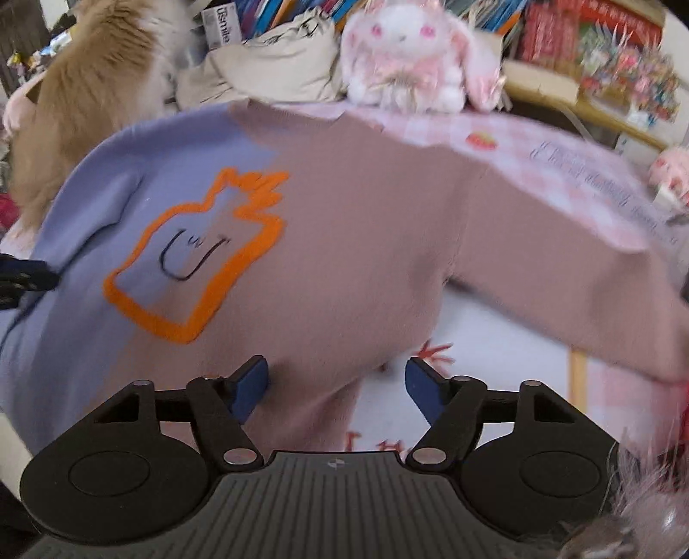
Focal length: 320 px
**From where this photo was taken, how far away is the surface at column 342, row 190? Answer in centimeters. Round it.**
24 centimeters.

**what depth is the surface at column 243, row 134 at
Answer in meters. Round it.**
0.28 meters.

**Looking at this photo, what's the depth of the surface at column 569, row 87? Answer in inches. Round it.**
12 inches.

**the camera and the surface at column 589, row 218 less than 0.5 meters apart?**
Yes.

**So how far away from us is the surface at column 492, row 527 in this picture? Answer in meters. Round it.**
0.04 meters.

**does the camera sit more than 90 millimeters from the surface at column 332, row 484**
No.

